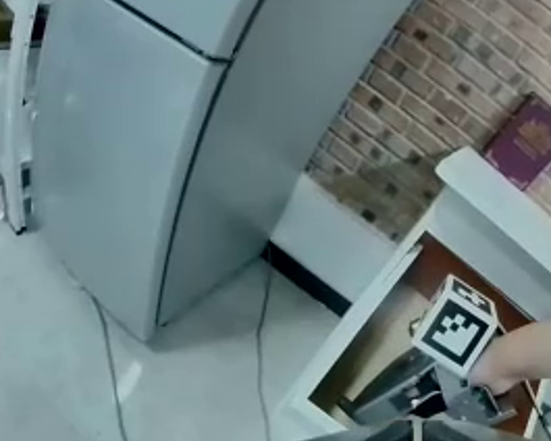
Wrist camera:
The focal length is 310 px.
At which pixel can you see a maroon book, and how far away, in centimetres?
column 525, row 140, 61.9 centimetres
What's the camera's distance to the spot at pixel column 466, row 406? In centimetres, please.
25.2 centimetres
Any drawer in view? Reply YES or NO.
YES
